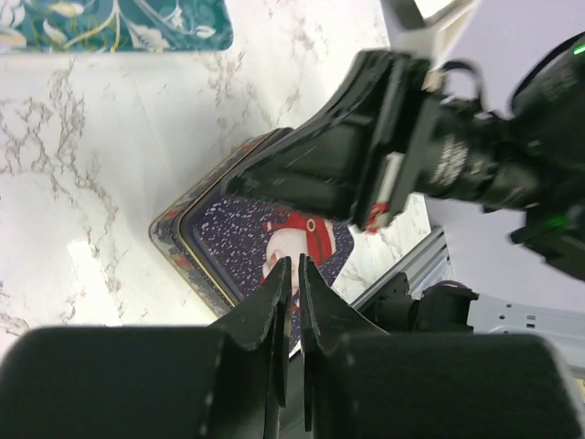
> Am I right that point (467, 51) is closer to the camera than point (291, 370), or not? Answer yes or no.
no
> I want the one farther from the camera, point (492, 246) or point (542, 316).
point (492, 246)
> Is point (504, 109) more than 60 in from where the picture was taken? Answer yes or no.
no
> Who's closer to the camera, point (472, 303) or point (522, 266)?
point (472, 303)
